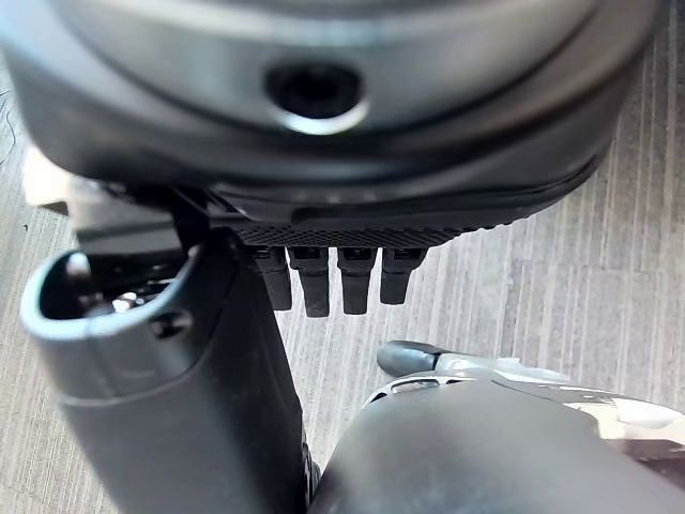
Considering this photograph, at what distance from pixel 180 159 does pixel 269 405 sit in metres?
0.055

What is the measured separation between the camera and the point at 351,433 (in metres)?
0.105

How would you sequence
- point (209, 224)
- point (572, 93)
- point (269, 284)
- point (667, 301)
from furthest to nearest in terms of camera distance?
point (667, 301) → point (269, 284) → point (209, 224) → point (572, 93)

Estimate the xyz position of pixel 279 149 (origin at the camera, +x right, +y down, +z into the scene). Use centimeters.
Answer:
(-1.0, -1.9, 5.2)

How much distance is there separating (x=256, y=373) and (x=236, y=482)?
0.86 inches

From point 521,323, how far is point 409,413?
573 mm

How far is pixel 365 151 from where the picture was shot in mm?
53

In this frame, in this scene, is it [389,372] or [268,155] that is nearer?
[268,155]

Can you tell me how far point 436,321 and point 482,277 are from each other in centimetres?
11.9

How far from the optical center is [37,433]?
882mm

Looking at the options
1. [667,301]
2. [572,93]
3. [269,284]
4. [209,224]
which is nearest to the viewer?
[572,93]

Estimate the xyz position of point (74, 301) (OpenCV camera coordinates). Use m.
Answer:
(-0.051, 0.006, 0.062)

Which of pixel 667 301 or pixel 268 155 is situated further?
pixel 667 301

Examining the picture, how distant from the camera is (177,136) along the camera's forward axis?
1.94 inches

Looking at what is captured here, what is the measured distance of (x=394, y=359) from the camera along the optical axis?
0.557 metres

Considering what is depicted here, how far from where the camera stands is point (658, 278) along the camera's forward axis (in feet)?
1.751

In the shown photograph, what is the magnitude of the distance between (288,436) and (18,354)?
50.17 inches

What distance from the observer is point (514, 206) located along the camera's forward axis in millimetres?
69

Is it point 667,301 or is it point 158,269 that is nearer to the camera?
point 158,269

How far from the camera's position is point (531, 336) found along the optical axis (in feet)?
1.896

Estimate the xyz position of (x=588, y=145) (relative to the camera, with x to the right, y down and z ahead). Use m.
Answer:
(0.043, -0.022, 0.056)

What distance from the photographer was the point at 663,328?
526 mm
